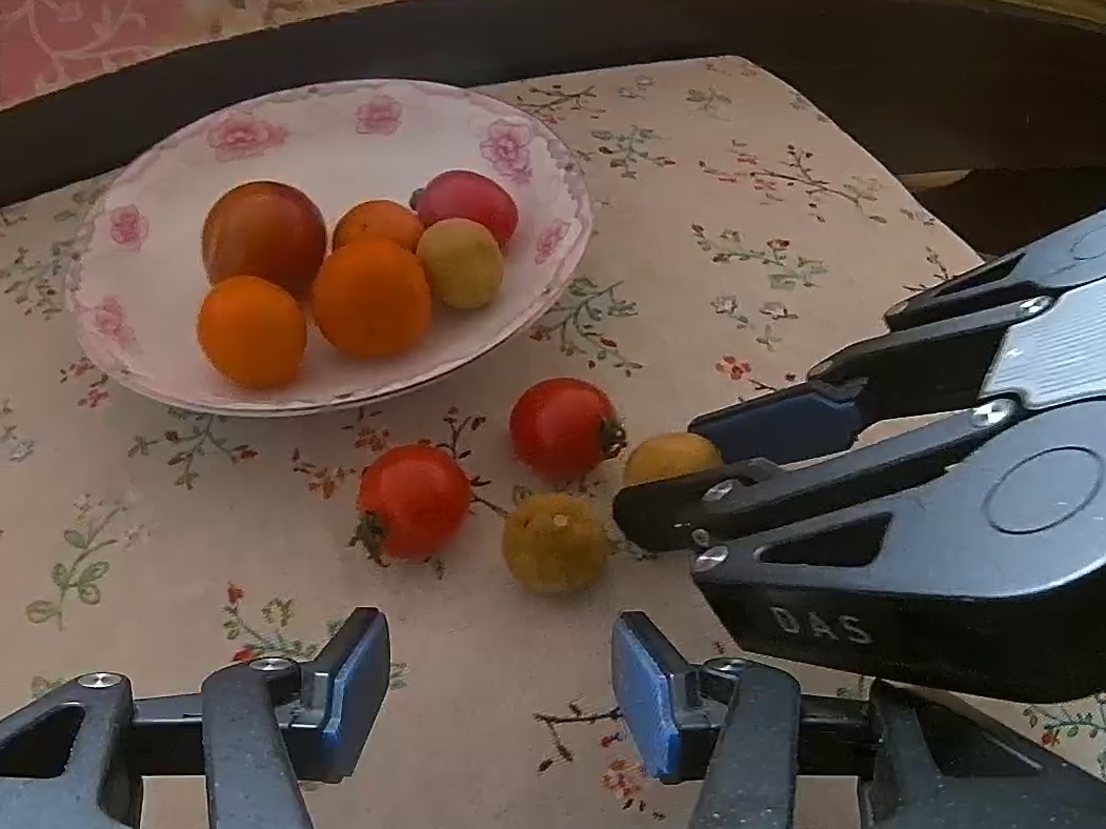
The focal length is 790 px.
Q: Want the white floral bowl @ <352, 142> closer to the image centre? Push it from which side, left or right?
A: Left.
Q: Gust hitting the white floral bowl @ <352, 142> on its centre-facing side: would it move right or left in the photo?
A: Left.
